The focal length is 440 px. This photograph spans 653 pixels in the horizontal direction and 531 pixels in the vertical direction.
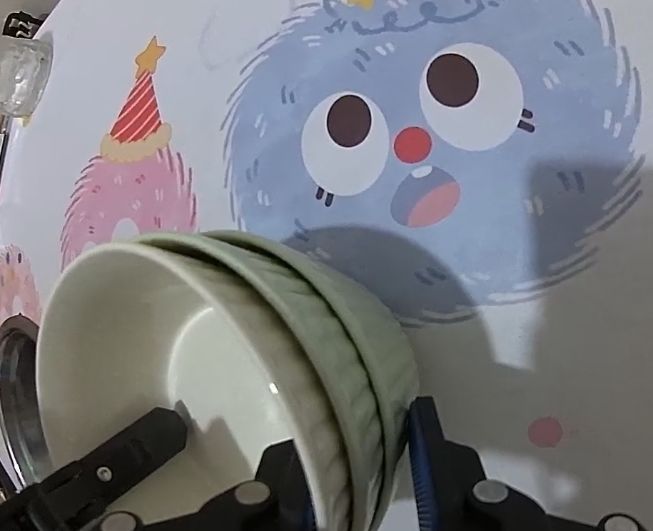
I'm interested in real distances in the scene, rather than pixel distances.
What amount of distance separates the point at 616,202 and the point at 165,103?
23.2 centimetres

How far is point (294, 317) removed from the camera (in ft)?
0.292

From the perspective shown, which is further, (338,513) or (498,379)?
(498,379)

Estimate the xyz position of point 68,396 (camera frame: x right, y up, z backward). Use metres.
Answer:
(-0.092, -0.044, -0.131)

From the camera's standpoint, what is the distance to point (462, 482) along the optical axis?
7.8 centimetres

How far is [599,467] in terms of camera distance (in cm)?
12.9

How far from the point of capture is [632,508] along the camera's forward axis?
12.0cm

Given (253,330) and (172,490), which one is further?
(172,490)

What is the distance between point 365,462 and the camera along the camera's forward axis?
8.7 centimetres

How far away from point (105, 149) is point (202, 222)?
11.4 centimetres

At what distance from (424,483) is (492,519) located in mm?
21

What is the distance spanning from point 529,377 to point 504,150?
83mm

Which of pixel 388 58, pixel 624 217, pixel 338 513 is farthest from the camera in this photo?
pixel 388 58

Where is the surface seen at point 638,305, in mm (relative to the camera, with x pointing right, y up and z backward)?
(107, -12, -124)

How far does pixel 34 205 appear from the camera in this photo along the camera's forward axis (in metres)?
0.325

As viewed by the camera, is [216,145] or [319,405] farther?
[216,145]

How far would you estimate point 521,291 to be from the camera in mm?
145

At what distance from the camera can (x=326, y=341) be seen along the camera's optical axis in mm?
94

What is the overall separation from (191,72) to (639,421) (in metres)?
0.270

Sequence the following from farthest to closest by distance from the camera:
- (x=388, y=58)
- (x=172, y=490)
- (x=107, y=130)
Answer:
(x=107, y=130), (x=388, y=58), (x=172, y=490)

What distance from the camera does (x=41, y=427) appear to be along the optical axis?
0.292 meters

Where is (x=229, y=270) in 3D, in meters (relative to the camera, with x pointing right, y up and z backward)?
(-0.022, -0.001, -0.096)

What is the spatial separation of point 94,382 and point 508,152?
17.1 centimetres
